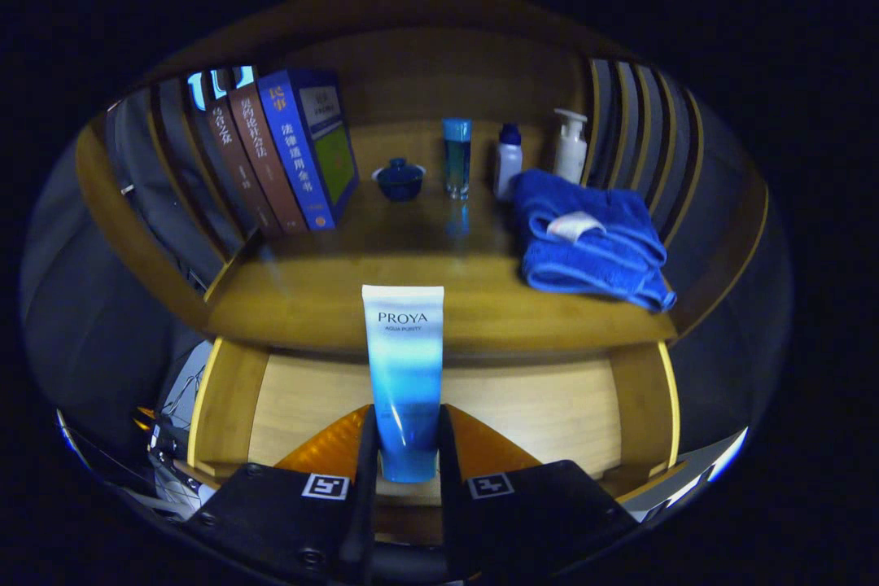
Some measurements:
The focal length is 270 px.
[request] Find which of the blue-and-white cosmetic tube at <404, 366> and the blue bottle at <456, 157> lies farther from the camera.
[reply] The blue bottle.
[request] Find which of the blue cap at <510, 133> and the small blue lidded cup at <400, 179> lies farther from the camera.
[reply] The small blue lidded cup.
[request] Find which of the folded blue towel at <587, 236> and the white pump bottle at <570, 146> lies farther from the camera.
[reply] The white pump bottle.
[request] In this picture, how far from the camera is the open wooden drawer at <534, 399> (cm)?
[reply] 27.1 centimeters.
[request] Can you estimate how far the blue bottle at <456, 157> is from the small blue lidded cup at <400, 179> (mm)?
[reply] 83 millimeters.
